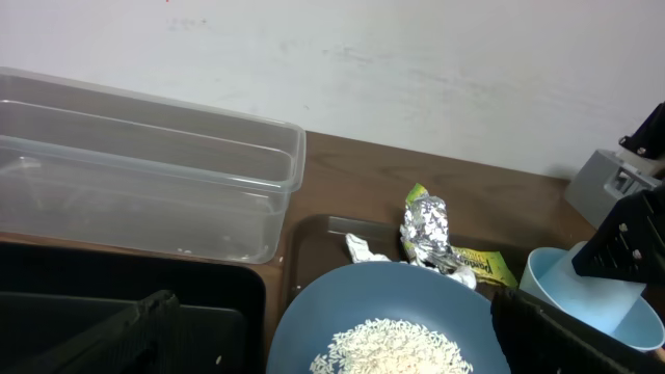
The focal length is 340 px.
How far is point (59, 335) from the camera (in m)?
0.227
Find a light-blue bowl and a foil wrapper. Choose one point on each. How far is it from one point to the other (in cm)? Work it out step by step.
Light-blue bowl: pixel (638, 332), depth ≈ 30.5 cm
Foil wrapper: pixel (426, 240), depth ≈ 36.1 cm
Gap in the image plane ≈ 19.5 cm
Depth gap = 36.1 - 30.5 = 5.6 cm
Total distance = √(gap in the image plane² + depth gap²) = √(19.5² + 5.6²) = 20.3 cm
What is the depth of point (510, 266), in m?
0.406
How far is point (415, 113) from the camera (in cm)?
61.1
